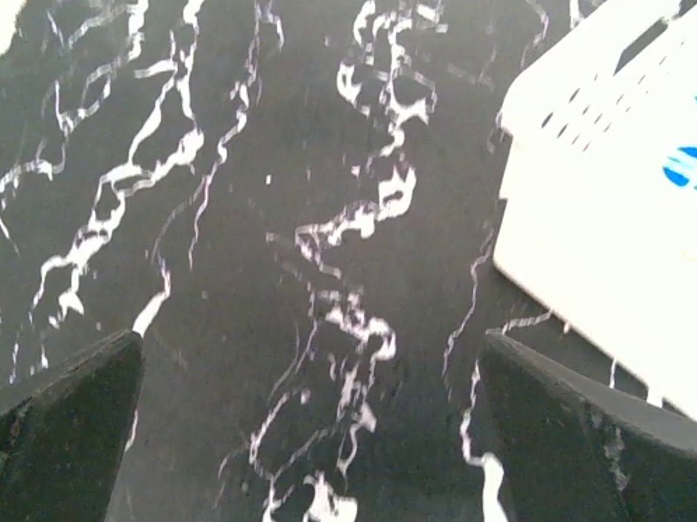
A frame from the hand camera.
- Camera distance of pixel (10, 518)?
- 8.2 cm
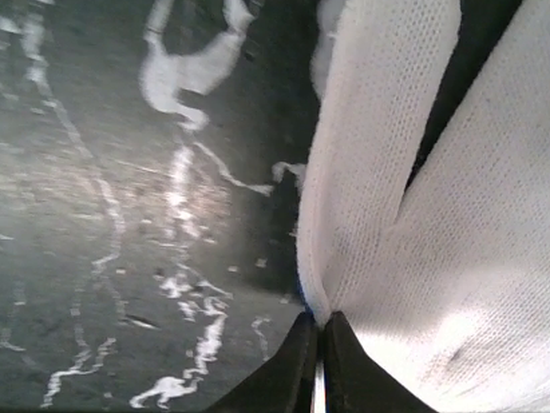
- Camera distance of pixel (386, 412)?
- 7.6 cm
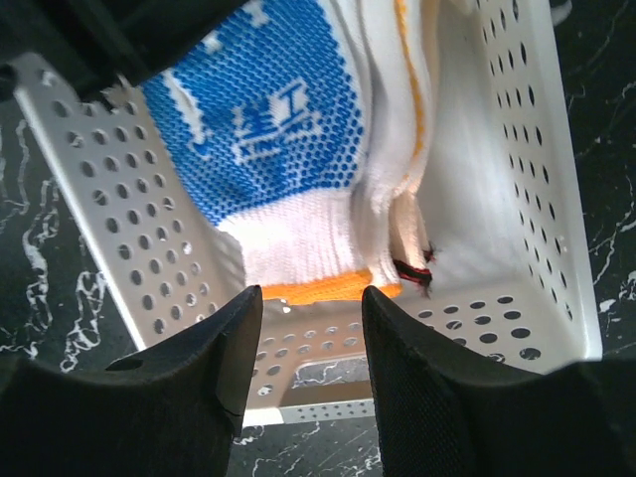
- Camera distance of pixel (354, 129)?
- 16.9 cm
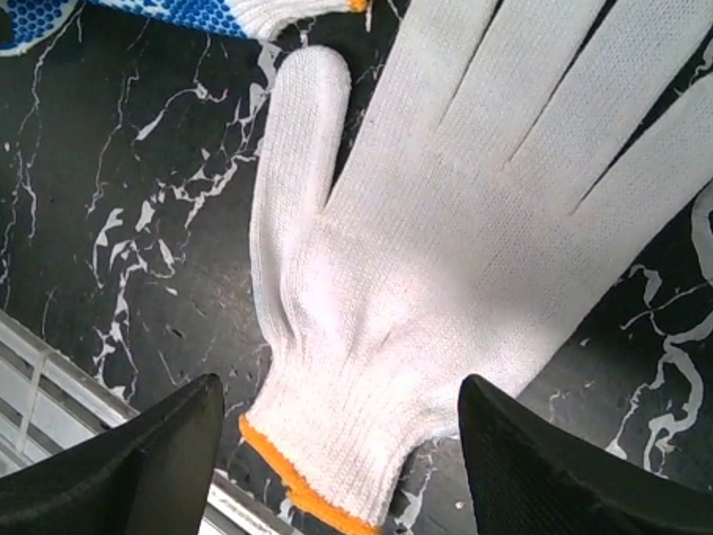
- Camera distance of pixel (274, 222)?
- 24.1 cm
